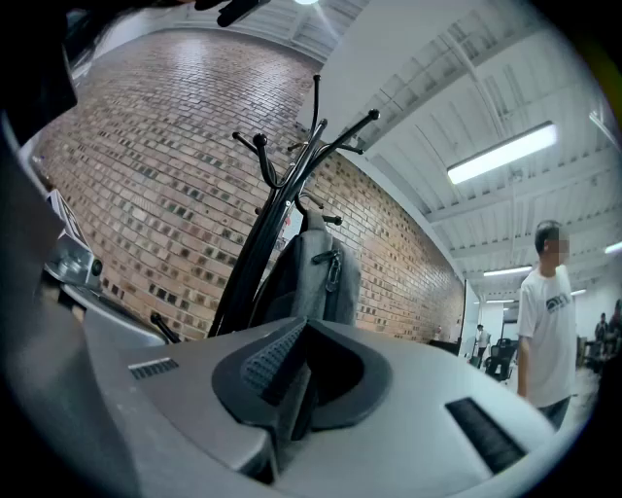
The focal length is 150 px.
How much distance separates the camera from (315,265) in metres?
0.163

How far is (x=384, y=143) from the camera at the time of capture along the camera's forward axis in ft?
4.009

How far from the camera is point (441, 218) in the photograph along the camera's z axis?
168.0 cm

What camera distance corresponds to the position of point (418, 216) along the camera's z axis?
172.8 centimetres

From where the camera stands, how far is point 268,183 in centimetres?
25.0

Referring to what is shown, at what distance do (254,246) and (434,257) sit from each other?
273.9 cm

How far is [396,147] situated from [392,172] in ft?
1.106

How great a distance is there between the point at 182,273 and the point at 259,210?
1.870 feet

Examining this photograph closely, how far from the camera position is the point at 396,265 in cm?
133.7

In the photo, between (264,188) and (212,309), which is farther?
(264,188)

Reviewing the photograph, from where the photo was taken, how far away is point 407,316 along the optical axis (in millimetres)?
1336

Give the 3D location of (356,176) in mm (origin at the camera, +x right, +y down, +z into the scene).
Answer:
(442, -666, 1270)

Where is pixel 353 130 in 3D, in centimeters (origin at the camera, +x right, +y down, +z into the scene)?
(8.1, -21.3, 22.2)

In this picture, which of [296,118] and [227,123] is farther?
[296,118]

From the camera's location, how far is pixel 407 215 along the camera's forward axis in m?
1.651

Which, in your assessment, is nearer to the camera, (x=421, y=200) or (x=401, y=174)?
(x=401, y=174)

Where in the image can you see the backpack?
(316, 277)

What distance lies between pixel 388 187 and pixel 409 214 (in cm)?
51.2
